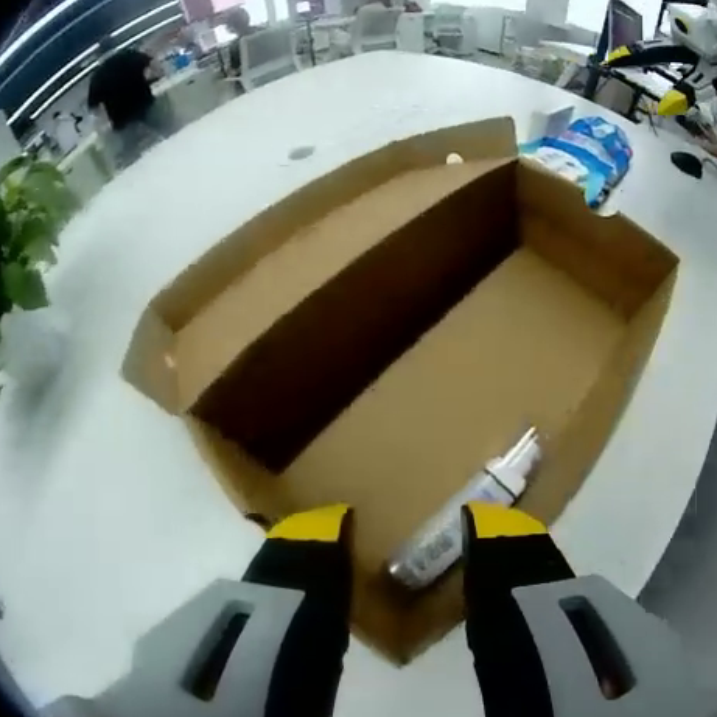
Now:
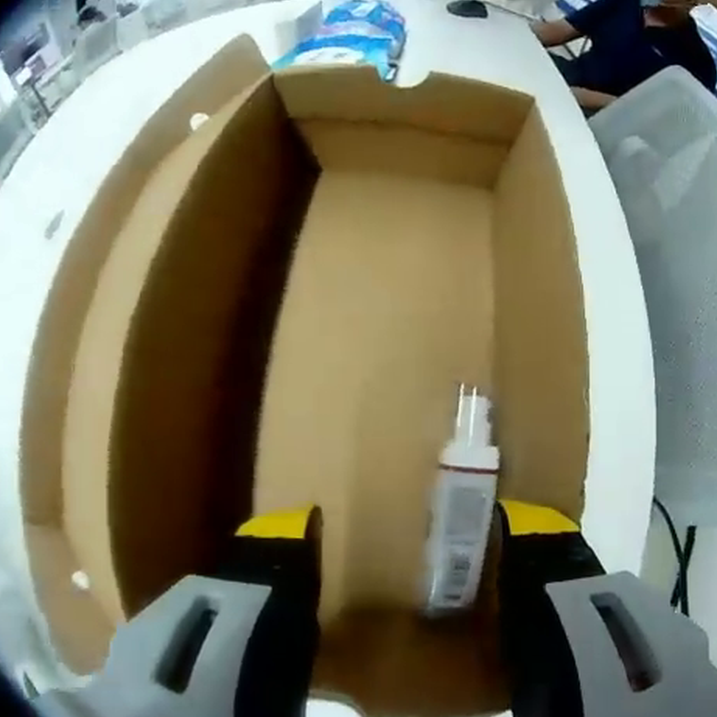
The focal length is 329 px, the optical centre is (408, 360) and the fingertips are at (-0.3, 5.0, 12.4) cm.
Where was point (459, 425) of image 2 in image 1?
[512, 453]
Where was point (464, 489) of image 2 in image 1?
[488, 494]
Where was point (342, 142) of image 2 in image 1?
[542, 234]
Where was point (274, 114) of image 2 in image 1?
[504, 188]
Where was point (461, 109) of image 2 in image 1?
[628, 248]
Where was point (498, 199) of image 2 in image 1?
[626, 331]
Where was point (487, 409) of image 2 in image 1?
[535, 456]
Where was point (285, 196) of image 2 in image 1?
[485, 250]
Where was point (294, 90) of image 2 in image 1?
[526, 179]
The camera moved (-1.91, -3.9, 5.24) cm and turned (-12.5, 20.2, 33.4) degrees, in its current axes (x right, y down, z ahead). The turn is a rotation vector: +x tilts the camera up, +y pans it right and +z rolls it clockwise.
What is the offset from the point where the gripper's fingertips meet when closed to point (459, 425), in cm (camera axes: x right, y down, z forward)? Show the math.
In image 1: (512, 453)
Lens distortion: small
Without the rotation = (512, 453) rotated by (12.5, -20.2, -33.4) degrees = (409, 344)
Shift in y = 344 - 425 = -81 px
Pixels from centre = 344 - 360 = -16 px
Depth = (focal length * move down - pixels from centre * move ahead) / shift = (329 * (-3.9) - (-16) * 5.24) / (-81) = (-1283.1 - (-83.84)) / (-81) = -1199.26 / (-81) = 14.8 cm
Right of the camera = (x - centre x) * depth / focal length = (459 - 408) * 14.8 / 329 = 2.3 cm
Down from the camera = (y - centre y) * depth / focal length = (425 - 360) * 14.8 / 329 = 2.9 cm
Offset = (right, down, depth) - fingertips = (2.3, 2.9, 14.8) - (-0.3, 5.0, 12.4) = (2.6, -2.1, 2.4) cm
Would closing now pinch that exact spot? no
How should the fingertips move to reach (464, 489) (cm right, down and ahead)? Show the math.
In image 1: (488, 494)
Lens distortion: small
Without the rotation = (488, 494) rotated by (12.5, -20.2, -33.4) degrees = (410, 387)
Shift in y = 387 - 489 = -102 px
Pixels from centre = 387 - 360 = 27 px
Depth = (focal length * move down - pixels from centre * move ahead) / shift = (329 * (-3.9) - 27 * 5.24) / (-102) = (-1283.1 - 141.48) / (-102) = -1424.58 / (-102) = 14.0 cm
Right of the camera ~ 2.5 cm
Down from the camera ~ 5.8 cm
Offset = (right, down, depth) - fingertips = (2.5, 5.8, 14.0) - (-0.3, 5.0, 12.4) = (2.8, 0.8, 1.6) cm
Would closing now pinch that exact spot? maybe
